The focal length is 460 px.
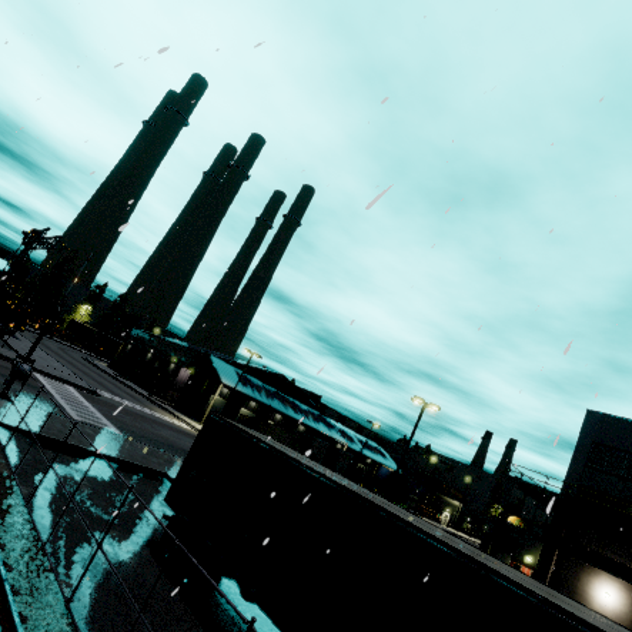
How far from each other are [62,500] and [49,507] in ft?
4.15

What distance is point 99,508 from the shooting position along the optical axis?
14.1 metres

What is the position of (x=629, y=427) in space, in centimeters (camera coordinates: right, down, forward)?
(2269, 813, 3107)

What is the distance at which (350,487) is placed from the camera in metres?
9.86

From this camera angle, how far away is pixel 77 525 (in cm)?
1175

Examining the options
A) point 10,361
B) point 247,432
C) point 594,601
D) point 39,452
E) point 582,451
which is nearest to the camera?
point 247,432

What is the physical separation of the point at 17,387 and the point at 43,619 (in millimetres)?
22915

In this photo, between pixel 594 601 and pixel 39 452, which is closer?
pixel 39 452

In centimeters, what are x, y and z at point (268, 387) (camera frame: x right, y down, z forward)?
(-637, 1042, 6495)

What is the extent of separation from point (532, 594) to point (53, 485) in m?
13.2

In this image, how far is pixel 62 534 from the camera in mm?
10536

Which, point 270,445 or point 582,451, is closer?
point 270,445

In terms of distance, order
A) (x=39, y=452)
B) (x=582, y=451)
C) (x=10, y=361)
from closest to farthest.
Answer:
(x=39, y=452) → (x=582, y=451) → (x=10, y=361)

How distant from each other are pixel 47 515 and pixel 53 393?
2141cm

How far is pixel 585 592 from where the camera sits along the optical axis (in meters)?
28.1

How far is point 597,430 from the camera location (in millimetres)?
32406

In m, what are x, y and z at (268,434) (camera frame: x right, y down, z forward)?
(-5.57, 14.94, 56.51)

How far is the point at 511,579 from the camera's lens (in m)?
6.19

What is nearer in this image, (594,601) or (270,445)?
(270,445)

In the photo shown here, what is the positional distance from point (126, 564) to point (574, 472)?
31837mm

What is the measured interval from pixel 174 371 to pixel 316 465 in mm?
55130

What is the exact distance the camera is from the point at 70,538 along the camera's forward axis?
34.5 feet

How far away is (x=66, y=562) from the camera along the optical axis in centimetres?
936
